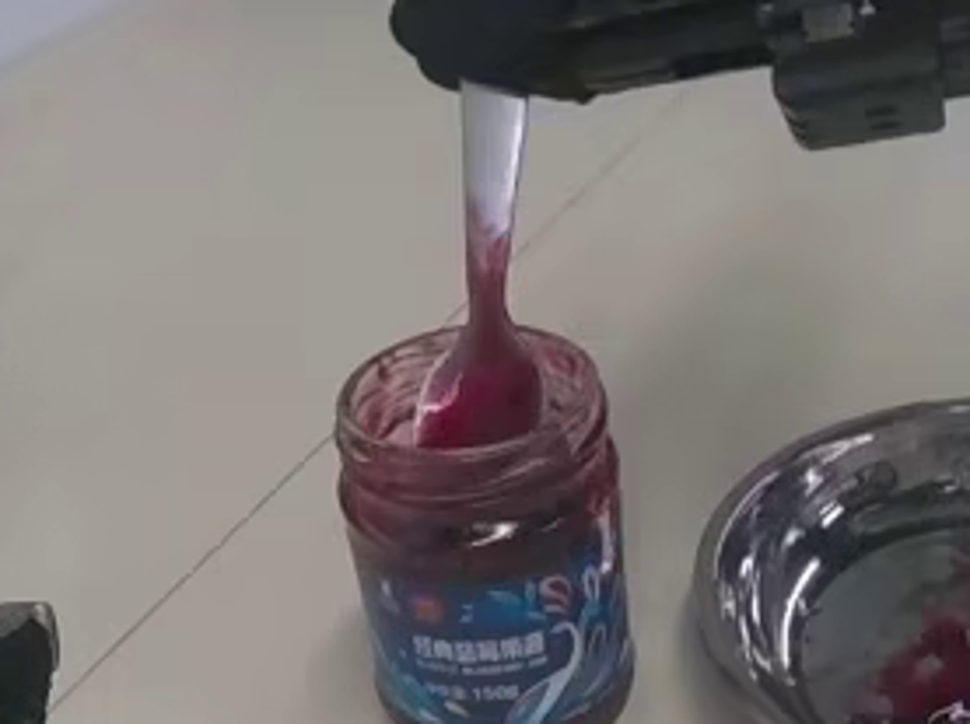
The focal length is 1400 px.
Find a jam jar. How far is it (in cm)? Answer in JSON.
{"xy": [492, 568], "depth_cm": 25.5}
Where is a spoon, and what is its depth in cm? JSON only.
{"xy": [481, 393], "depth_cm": 26.1}
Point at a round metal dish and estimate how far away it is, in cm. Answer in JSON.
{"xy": [863, 568], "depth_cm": 31.2}
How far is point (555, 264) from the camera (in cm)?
47.5
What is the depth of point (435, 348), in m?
0.274
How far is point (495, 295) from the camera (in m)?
0.254
